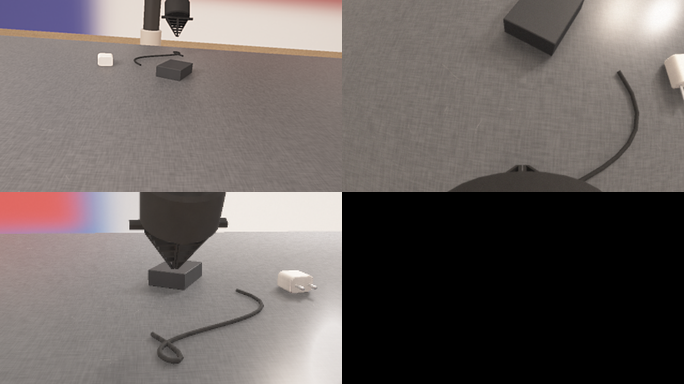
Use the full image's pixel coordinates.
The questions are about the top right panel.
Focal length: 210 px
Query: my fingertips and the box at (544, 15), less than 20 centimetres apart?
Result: yes
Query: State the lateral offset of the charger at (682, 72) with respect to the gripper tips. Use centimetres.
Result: 17.6 to the right
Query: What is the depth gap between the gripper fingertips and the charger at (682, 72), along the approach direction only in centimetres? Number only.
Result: 7.3
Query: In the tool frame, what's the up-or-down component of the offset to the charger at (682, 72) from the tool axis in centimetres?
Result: 5.3 up
